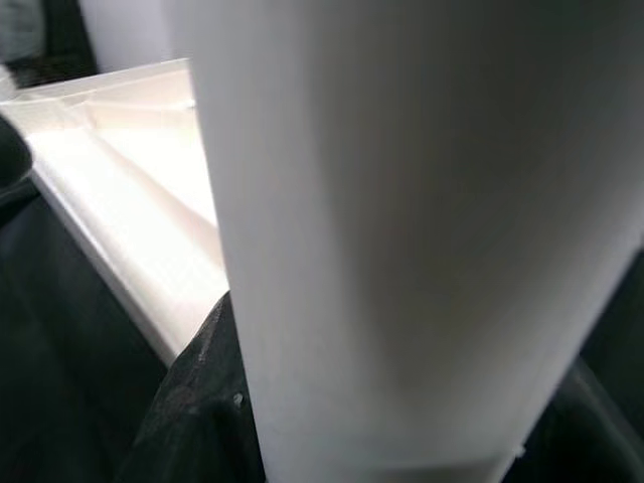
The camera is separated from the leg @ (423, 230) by 5.1 cm.
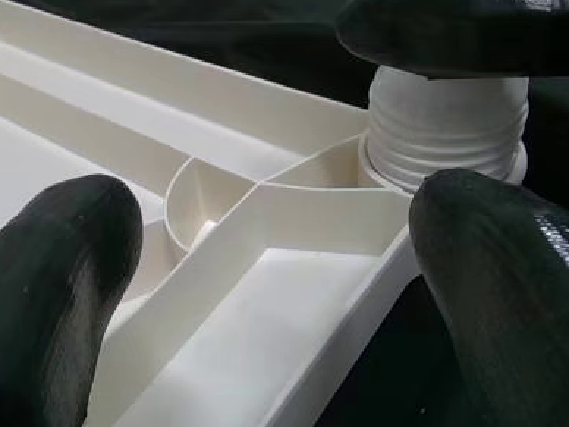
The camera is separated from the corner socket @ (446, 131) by 17.5 cm.
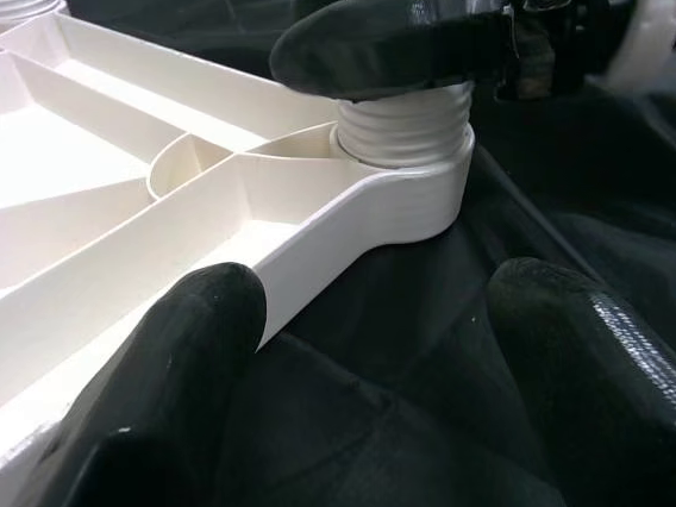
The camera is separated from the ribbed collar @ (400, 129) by 15.2 cm.
